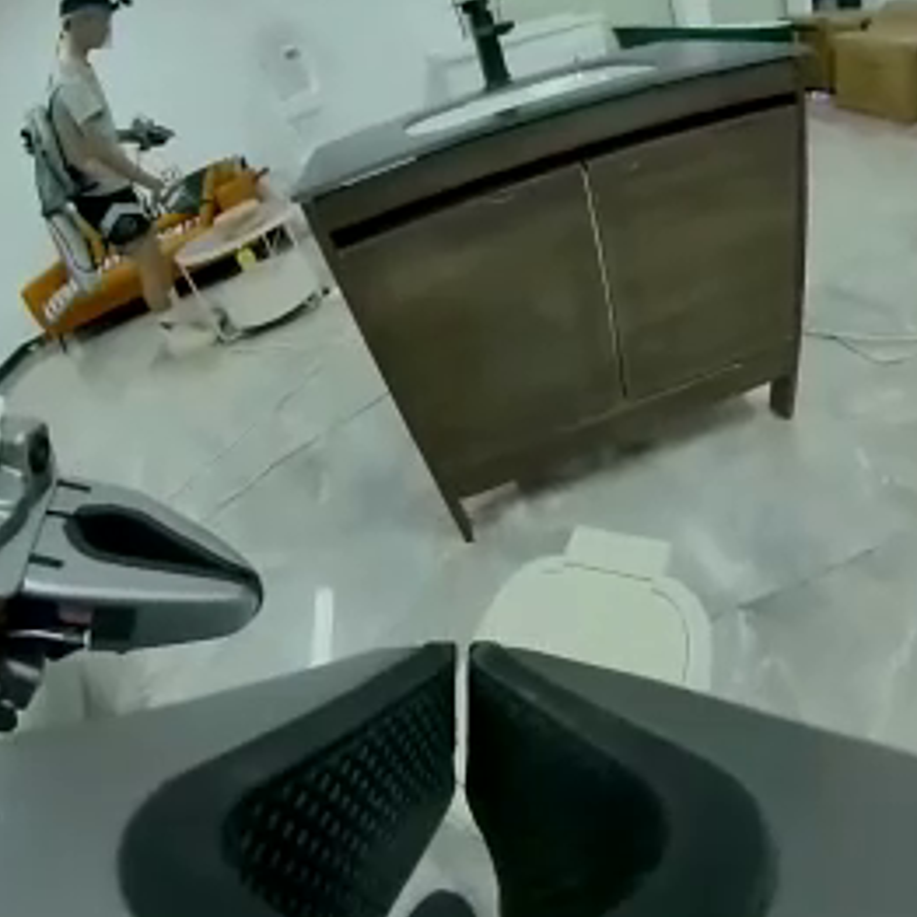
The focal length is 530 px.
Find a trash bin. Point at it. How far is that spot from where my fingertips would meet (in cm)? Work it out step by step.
Where the fingertips would meet: pixel (439, 649), depth ≈ 10.7 cm
Trash bin: pixel (596, 603), depth ≈ 48.4 cm
Ahead = object depth − fingertip depth = 48.4 − 10.7 = 37.7 cm
Right of the fingertips ≈ 12.6 cm
Down from the fingertips ≈ 14.3 cm
Straight-line distance = √(ahead² + right² + down²) = √(37.7² + 12.6² + 14.3²) = 42.2 cm
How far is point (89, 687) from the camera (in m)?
1.00
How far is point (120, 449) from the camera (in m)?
1.84
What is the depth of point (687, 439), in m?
1.13
